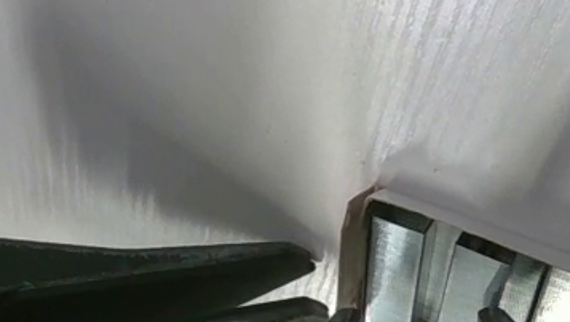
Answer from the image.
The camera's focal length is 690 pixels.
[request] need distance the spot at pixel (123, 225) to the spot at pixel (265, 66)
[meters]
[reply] 0.086 m
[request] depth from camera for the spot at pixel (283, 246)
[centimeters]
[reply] 16.9 cm
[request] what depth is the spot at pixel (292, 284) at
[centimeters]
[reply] 18.6 cm
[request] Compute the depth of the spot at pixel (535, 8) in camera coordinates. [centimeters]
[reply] 11.2 cm
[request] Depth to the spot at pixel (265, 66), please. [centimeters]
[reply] 15.2 cm
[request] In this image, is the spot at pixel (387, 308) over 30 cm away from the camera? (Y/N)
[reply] N
